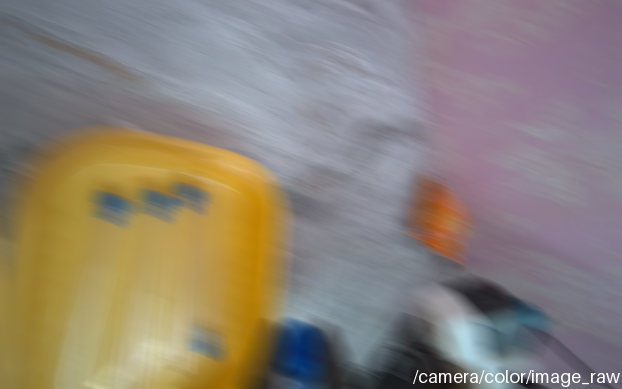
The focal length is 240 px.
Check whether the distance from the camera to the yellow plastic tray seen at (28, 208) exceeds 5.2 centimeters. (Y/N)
Y

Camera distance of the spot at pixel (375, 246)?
42.4 centimeters

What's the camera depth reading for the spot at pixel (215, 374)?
24.1 centimeters

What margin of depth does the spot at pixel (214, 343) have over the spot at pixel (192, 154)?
4.8 centimeters

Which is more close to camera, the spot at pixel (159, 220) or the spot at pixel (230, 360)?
the spot at pixel (159, 220)

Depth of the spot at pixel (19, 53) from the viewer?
16.0 centimeters

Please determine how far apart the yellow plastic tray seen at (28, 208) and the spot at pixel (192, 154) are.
9.4 centimeters

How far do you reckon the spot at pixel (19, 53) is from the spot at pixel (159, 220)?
14.2 centimeters

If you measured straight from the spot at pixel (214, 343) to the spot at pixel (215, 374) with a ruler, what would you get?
3.7 centimeters

